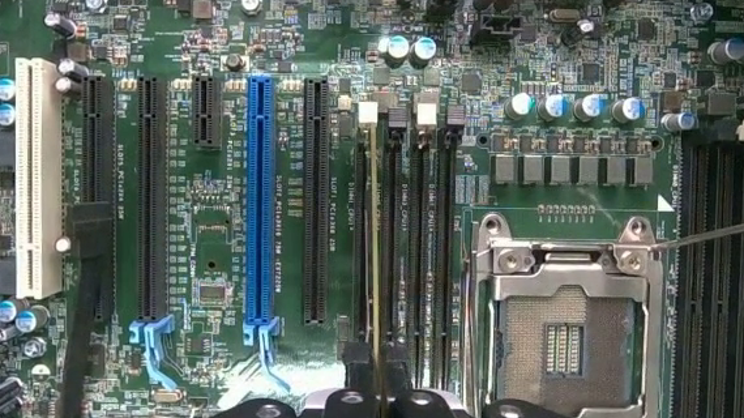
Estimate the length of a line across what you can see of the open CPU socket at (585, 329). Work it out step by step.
True size ≈ 7.0 cm
Edge pixels: (482, 328), (661, 330)
Size in pixels = √((661 - 482)² + (330 - 328)²) = 179 px
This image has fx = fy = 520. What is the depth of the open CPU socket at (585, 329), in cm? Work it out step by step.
Distance from the camera = focal length × true size / size in pixels = 520 × 7.0 / 179 = 20.3 cm
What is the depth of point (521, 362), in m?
0.195
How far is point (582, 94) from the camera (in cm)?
19.5
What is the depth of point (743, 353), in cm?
19.6
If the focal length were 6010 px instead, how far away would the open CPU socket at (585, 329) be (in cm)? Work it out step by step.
Distance from the camera = focal length × true size / size in pixels = 6010 × 7.0 / 179 = 235.0 cm
